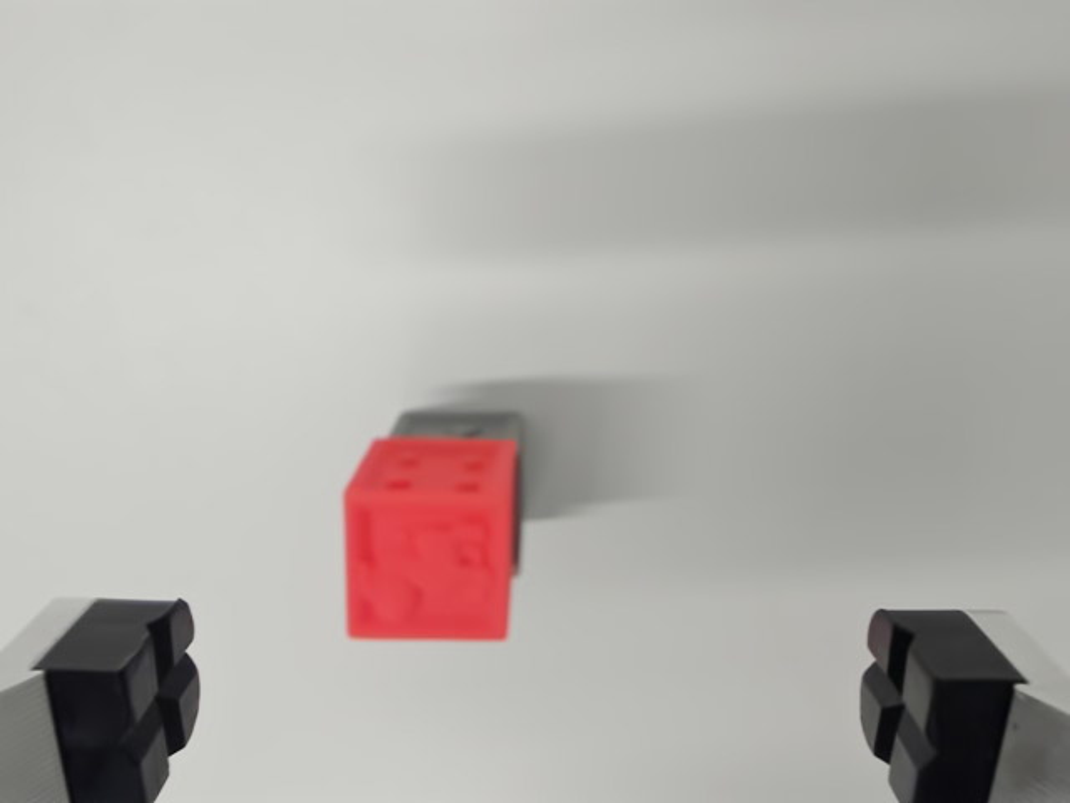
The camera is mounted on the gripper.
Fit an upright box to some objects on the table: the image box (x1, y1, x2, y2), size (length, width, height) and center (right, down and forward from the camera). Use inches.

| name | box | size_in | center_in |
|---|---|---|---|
| red cube | [344, 437, 518, 639] | [2.2, 2.2, 4.2] | [-1.3, 1.6, 13.0] |

